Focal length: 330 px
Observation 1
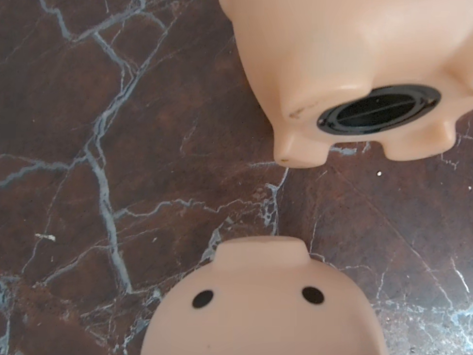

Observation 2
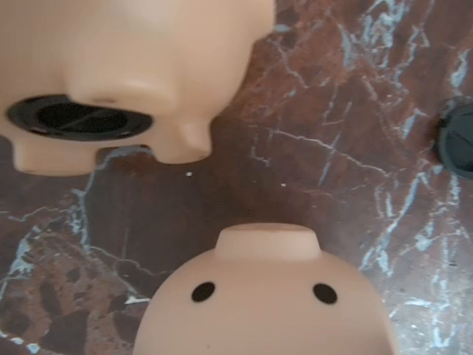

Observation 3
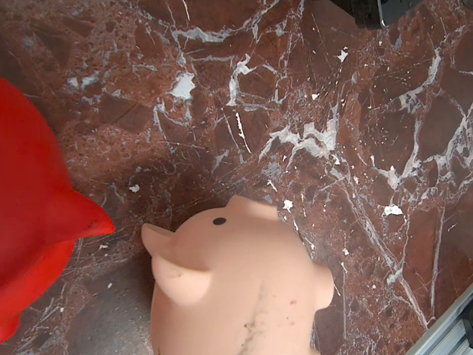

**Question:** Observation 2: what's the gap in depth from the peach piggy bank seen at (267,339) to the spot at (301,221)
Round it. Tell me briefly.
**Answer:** 9 centimetres.

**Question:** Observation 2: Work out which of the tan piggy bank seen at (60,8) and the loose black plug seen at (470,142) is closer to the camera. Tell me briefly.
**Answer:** That would be the tan piggy bank.

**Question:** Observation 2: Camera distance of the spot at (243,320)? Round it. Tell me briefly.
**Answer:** I'd estimate 9 centimetres.

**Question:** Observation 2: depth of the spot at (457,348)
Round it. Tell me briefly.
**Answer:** It's 17 centimetres away.

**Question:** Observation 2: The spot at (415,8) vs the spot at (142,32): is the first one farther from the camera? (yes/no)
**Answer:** yes

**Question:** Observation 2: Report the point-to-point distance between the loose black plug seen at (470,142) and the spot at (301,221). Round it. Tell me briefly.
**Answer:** approx 10 centimetres

